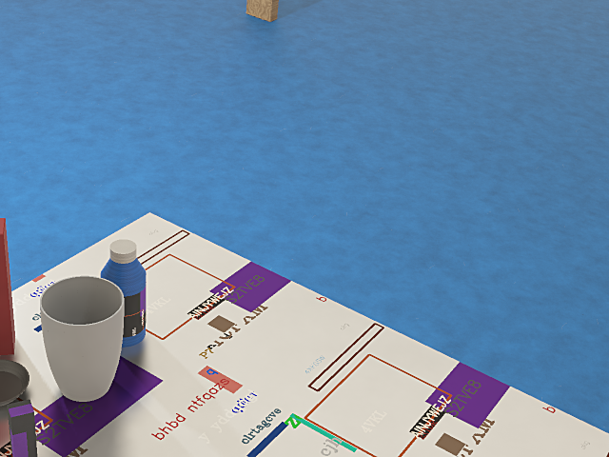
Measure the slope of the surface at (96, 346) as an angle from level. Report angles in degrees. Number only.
88

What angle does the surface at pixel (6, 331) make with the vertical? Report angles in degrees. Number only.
0

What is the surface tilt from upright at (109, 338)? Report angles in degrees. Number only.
2

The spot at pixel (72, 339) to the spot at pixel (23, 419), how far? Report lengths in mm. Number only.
93

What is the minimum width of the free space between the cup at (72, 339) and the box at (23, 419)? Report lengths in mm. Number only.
60

